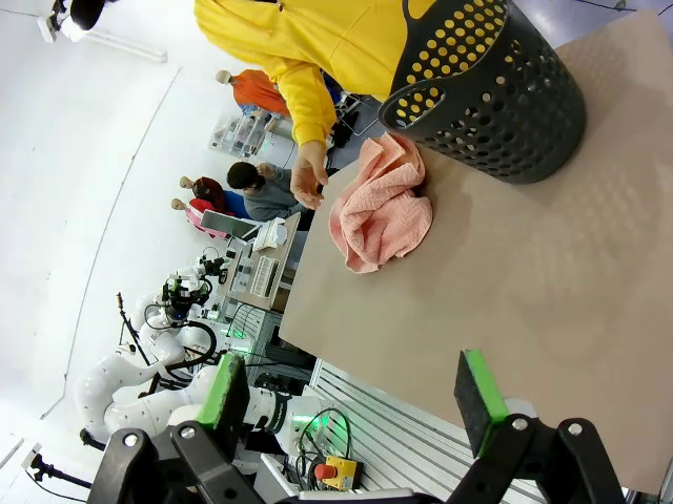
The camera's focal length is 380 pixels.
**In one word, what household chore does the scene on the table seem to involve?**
Laundry

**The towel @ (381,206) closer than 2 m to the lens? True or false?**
True.

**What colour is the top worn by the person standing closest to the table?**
The top is yellow.

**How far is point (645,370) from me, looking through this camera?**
0.26 m.

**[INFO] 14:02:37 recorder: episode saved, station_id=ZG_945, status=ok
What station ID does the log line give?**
The station ID is ZG_945.

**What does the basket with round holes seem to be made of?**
Plastic

